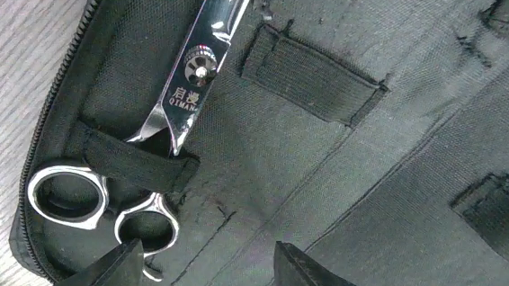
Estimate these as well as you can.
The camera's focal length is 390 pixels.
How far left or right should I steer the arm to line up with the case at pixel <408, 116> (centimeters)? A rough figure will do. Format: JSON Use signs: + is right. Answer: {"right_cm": 7}
